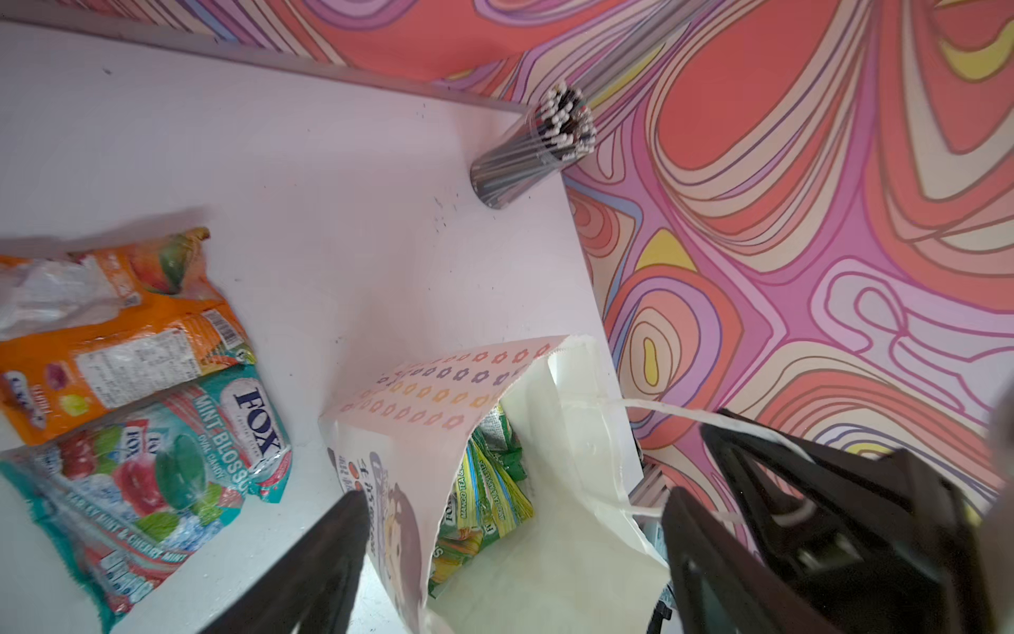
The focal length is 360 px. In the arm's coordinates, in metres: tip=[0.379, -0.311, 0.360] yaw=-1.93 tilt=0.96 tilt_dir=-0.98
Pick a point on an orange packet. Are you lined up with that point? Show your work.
Orange packet: pixel (185, 331)
Spot straight below the gripper: (288, 446)
Gap right in the image ≈ -0.087 m
Gap up in the image ≈ 0.088 m
Image right, in the arm's axes = (cos(yaw), sin(yaw)) = (cos(-1.93), sin(-1.93)) = (-0.352, -0.936)
Image up, in the arm's axes = (-sin(yaw), cos(yaw)) = (0.936, -0.352)
Move = gap right · image right + gap up · image up = -0.087 · (-0.352, -0.936) + 0.088 · (0.936, -0.352) = (0.113, 0.050) m
Goal = tip + move = (0.379, -0.311) + (0.113, 0.050) = (0.492, -0.261) m
Distance to move = √(0.113² + 0.050²) = 0.124 m
Lined up (within 0.02 m)? 0.124 ≥ 0.02, so no
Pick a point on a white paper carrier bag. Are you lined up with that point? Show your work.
White paper carrier bag: pixel (607, 577)
Spot straight below the gripper: (288, 446)
Gap right in the image ≈ 0.195 m
Gap up in the image ≈ -0.091 m
Image right, in the arm's axes = (cos(yaw), sin(yaw)) = (cos(-1.93), sin(-1.93)) = (-0.352, -0.936)
Image up, in the arm's axes = (-sin(yaw), cos(yaw)) = (0.936, -0.352)
Move = gap right · image right + gap up · image up = 0.195 · (-0.352, -0.936) + (-0.091) · (0.936, -0.352) = (-0.154, -0.150) m
Goal = tip + move = (0.379, -0.311) + (-0.154, -0.150) = (0.225, -0.461) m
Distance to move = √((-0.154)² + (-0.150)²) = 0.215 m
Lined up (within 0.02 m)? 0.215 ≥ 0.02, so no
